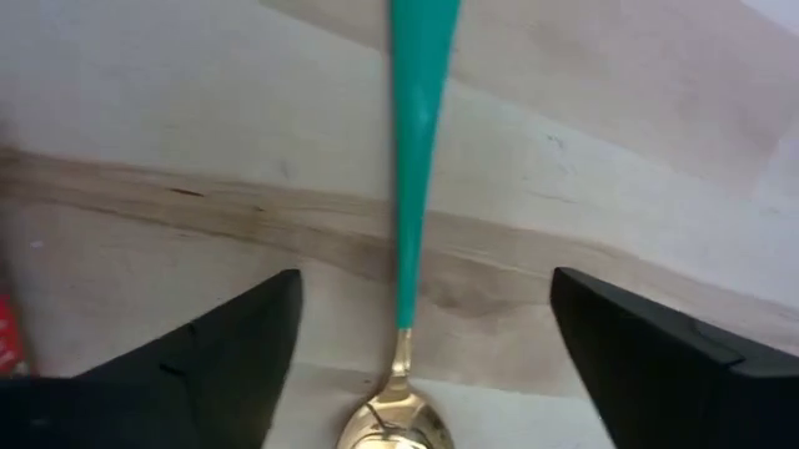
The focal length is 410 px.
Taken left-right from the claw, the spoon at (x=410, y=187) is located 0.3 inches to the left.
